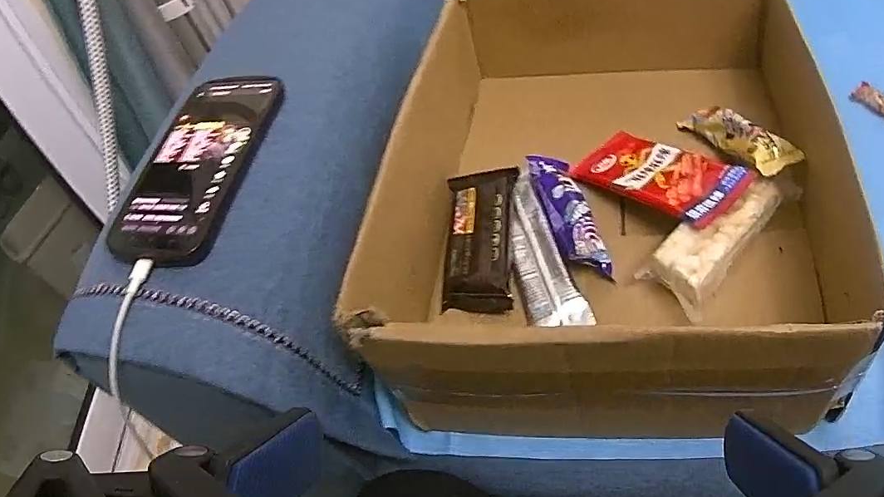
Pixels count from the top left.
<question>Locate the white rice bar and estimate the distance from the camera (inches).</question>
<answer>(717, 250), 15 inches</answer>
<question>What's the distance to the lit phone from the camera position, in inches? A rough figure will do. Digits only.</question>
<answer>14</answer>
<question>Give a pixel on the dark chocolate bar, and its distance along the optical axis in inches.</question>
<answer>(480, 242), 17 inches</answer>
